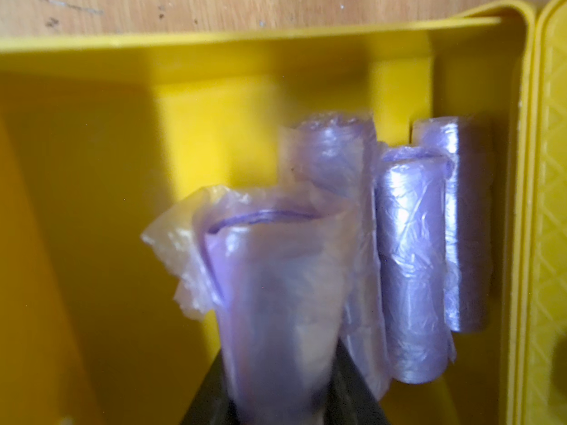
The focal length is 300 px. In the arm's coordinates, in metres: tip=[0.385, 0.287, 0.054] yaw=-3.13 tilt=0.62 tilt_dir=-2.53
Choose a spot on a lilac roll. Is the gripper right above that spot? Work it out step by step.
Lilac roll: pixel (460, 137)
Spot straight below the gripper: (226, 292)
Gap right in the image ≈ 0.097 m
Gap up in the image ≈ 0.063 m
Image right, in the arm's axes = (cos(yaw), sin(yaw)) = (cos(-3.13), sin(-3.13)) = (-1.000, -0.012)
Image up, in the arm's axes = (-sin(yaw), cos(yaw)) = (0.012, -1.000)
Move = gap right * image right + gap up * image up = 0.097 * (-1.000, -0.012) + 0.063 * (0.012, -1.000) = (-0.096, -0.064) m
Target = tip + move = (0.385, 0.287) + (-0.096, -0.064) = (0.289, 0.223) m
Length of the move = sqrt((-0.096)^2 + (-0.064)^2) = 0.115 m
Lined up (within 0.02 m)? 0.115 >= 0.02, so no
